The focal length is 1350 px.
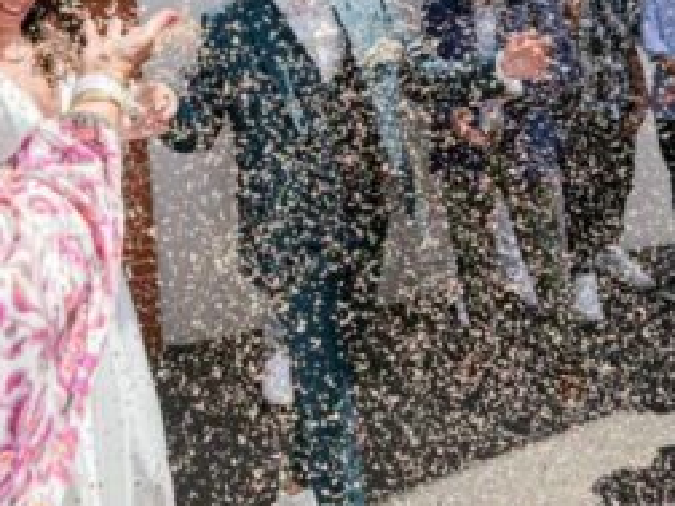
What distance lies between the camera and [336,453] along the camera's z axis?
11.9 ft

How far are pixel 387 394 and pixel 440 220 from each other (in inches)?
59.2

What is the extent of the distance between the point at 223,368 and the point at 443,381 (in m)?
1.01

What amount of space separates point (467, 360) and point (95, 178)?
4.91m

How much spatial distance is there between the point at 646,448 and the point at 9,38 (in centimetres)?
292

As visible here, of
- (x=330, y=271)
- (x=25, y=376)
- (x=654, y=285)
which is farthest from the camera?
(x=654, y=285)

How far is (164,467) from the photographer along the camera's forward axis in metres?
3.26

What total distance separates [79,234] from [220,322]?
5222mm

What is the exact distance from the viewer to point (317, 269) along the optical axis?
372cm

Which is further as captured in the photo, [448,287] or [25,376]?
[448,287]

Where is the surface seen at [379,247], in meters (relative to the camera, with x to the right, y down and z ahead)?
(0.15, -0.02, 5.11)

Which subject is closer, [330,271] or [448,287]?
[330,271]

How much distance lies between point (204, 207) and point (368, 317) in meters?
0.92

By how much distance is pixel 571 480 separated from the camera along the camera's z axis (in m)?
4.73

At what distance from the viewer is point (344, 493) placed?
363 cm

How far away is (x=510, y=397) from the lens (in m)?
5.65

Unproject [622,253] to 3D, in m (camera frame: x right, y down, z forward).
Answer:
(1.60, 0.00, 7.70)

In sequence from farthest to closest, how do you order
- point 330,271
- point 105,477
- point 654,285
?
point 654,285, point 330,271, point 105,477

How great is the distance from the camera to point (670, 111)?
23.1ft

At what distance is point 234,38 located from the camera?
4169 mm

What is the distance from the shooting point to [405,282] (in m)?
7.04

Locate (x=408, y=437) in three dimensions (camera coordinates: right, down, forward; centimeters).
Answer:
(27, 70, 521)
